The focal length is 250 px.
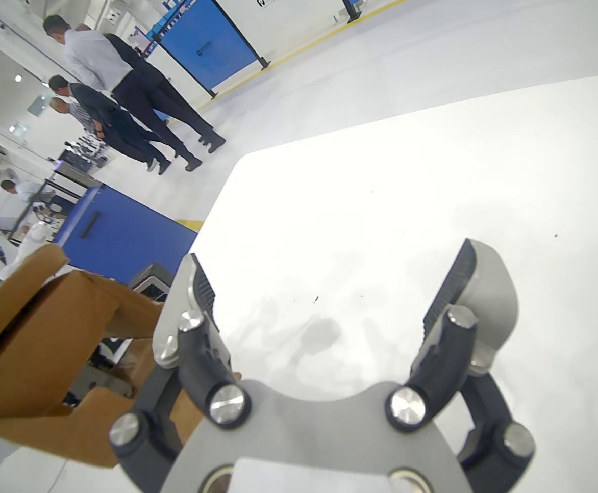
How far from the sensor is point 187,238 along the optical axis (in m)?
1.526

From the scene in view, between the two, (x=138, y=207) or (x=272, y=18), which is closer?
(x=138, y=207)

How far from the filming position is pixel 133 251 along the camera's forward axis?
4.362 feet

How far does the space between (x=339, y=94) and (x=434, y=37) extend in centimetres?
74.6

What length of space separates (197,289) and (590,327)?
0.326m

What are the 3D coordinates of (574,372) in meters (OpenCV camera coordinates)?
(0.244, 0.113, 0.190)

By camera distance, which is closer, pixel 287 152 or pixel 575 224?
pixel 575 224

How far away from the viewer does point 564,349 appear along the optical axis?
0.659ft

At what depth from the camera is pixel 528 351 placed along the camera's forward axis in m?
0.217

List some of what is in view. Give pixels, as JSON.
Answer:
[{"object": "carton", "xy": [43, 349]}]

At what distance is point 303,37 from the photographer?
9.718 feet

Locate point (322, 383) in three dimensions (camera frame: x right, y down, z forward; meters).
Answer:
(0.034, 0.179, 0.322)

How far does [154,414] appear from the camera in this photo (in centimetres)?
7.3

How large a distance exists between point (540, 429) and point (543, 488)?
0.046m

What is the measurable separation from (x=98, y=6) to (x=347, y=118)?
580.5 centimetres

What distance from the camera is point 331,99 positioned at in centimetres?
195.1

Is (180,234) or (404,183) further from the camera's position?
(180,234)

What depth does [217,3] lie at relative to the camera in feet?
9.345
